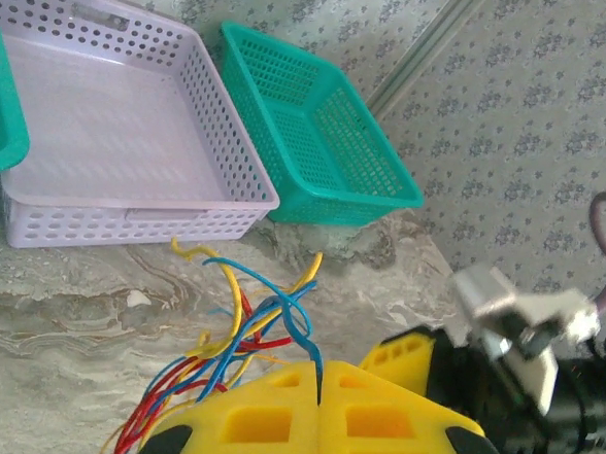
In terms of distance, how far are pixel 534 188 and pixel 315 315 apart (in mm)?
498

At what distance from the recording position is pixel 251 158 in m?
0.488

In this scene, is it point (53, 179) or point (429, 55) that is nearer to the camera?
point (53, 179)

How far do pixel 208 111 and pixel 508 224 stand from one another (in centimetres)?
57.9

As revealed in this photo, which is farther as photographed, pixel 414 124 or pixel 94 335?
pixel 414 124

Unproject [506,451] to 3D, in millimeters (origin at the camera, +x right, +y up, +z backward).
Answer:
(107, -118, -205)

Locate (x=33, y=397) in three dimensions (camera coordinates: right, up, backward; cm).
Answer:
(-19.6, -12.5, -29.4)

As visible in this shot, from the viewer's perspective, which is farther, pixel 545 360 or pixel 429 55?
pixel 429 55

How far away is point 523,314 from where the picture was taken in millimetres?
200

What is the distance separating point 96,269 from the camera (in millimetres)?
380

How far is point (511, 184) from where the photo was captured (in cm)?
75.3

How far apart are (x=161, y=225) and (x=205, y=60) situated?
285mm

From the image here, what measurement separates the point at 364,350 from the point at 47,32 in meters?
0.559

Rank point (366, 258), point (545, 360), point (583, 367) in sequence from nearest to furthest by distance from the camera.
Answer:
point (545, 360) → point (583, 367) → point (366, 258)

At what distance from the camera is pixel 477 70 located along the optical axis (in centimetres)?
79.5

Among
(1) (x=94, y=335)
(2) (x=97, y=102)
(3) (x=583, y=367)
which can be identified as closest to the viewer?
(3) (x=583, y=367)

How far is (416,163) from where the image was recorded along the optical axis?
0.901m

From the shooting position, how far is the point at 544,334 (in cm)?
19.7

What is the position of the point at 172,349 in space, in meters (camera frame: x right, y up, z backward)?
(-0.120, -0.113, -0.373)

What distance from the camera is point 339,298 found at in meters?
0.540

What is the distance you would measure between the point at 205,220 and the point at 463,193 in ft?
1.932

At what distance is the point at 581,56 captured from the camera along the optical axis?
0.666 m

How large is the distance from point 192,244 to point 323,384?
40.3cm
